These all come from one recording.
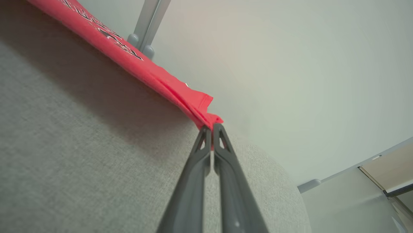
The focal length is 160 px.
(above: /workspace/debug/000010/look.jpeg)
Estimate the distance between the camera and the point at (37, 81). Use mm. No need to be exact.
142

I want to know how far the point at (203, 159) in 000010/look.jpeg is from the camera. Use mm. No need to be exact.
75

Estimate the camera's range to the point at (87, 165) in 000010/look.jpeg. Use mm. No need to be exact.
128

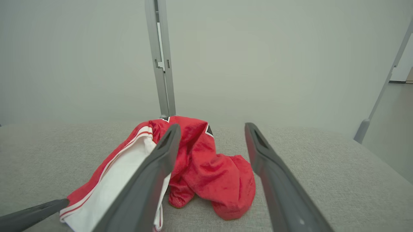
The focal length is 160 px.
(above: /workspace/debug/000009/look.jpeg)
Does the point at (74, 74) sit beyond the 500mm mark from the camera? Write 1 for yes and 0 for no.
1

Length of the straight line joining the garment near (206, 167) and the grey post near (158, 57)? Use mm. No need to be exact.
591

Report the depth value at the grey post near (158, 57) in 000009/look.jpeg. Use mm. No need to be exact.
671

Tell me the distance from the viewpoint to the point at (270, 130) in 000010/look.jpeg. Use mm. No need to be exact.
654

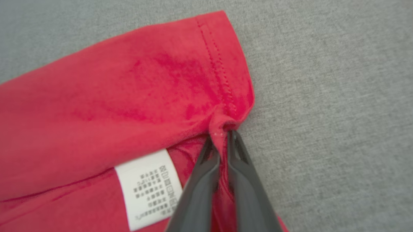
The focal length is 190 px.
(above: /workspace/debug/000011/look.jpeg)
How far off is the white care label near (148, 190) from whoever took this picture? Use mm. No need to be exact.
87

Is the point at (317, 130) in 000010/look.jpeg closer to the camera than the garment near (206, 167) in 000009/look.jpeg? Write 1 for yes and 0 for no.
0

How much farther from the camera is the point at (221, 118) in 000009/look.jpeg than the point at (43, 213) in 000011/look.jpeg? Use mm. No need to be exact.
689

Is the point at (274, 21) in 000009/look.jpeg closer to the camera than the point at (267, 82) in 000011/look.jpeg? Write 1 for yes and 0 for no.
0

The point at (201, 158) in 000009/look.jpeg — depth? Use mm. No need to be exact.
219

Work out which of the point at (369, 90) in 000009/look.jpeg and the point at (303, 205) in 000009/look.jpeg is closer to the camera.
point at (303, 205) in 000009/look.jpeg

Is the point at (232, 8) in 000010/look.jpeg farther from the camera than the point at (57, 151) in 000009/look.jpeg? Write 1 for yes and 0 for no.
1

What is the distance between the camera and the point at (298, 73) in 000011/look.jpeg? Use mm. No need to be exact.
103

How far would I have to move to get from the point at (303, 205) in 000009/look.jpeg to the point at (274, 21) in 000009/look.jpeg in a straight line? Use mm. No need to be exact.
697

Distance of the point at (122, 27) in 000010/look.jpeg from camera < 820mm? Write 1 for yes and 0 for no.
1

